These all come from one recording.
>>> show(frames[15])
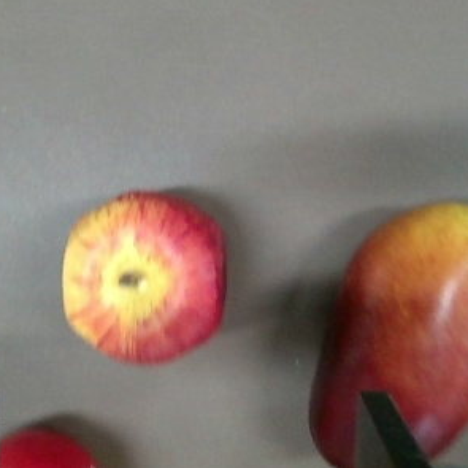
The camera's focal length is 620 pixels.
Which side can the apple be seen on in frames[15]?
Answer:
left
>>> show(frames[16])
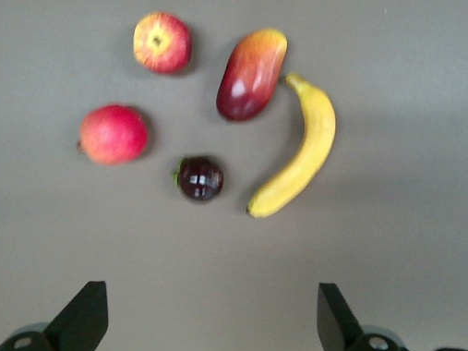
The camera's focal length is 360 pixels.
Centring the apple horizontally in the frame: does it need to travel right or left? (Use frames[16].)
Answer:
right
